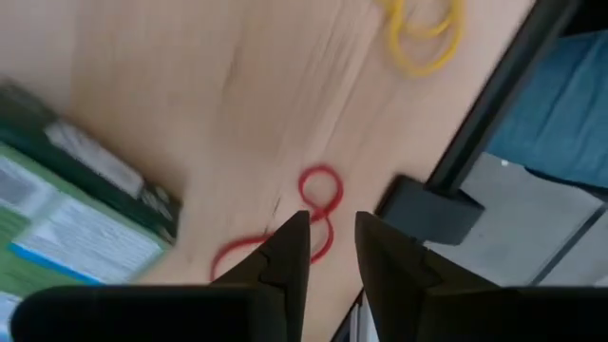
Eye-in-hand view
the green-white-blue packet at (71,223) lateral side: left
